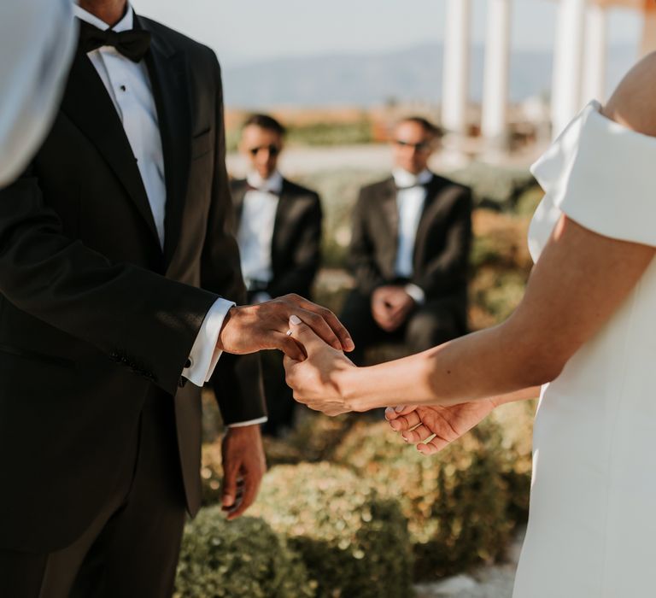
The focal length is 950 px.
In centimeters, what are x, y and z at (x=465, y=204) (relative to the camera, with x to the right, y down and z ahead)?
(108, -74, 741)

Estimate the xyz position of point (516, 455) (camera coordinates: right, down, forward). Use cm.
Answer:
(107, 89, 543)

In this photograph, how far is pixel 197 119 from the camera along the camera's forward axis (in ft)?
8.26

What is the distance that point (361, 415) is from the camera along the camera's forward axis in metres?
6.17

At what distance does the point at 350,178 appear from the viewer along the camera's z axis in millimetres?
14672

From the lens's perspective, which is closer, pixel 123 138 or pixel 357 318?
pixel 123 138

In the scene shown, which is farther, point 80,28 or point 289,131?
point 289,131

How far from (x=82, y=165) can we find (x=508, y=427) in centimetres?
391

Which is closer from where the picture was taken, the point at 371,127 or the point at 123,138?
the point at 123,138

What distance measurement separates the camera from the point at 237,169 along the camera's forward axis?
2492 cm

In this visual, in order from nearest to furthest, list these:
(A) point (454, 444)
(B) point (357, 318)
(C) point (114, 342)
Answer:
(C) point (114, 342)
(A) point (454, 444)
(B) point (357, 318)

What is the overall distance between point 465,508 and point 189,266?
2704mm

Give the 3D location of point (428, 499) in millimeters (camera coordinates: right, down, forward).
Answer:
(484, 967, 4590)

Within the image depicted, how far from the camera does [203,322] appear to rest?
2.27 meters

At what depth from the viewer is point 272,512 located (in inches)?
150

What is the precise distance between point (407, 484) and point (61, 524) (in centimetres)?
255

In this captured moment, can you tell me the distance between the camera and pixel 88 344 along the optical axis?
232 cm

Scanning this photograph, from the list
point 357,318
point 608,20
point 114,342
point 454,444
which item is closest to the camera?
point 114,342

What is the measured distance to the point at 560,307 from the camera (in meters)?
1.70

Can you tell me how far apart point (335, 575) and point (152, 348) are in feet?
6.13

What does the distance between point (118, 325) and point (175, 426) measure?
1.30 ft

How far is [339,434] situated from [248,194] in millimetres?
2421

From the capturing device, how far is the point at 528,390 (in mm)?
2289
